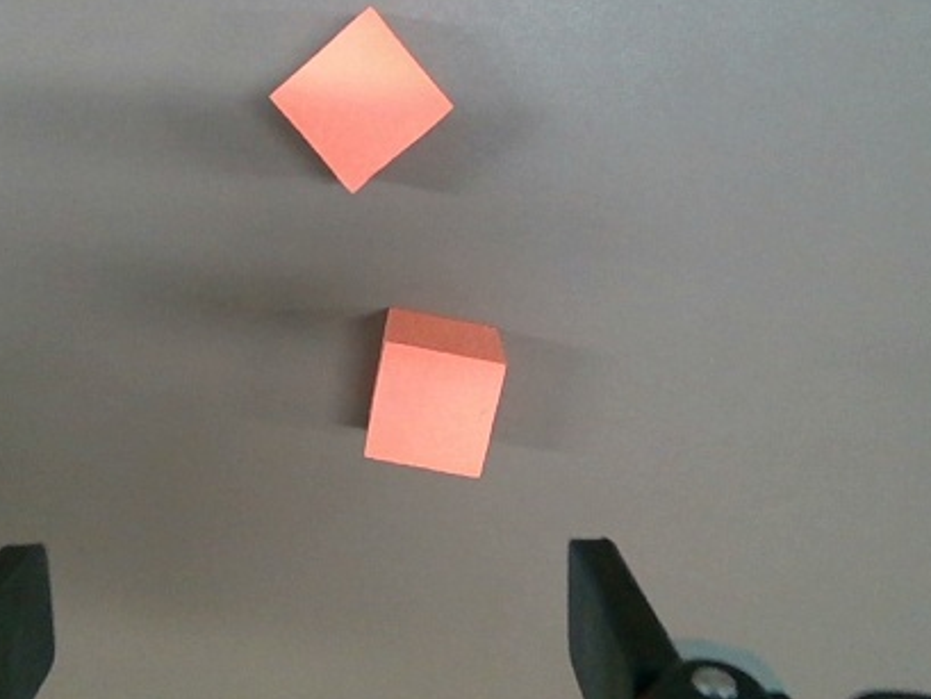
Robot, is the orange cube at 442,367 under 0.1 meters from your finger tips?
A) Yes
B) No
B)

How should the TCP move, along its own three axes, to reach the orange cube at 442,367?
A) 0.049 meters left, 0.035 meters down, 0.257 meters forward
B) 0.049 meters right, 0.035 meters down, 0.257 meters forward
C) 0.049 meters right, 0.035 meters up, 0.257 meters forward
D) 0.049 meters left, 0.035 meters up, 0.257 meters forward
B)

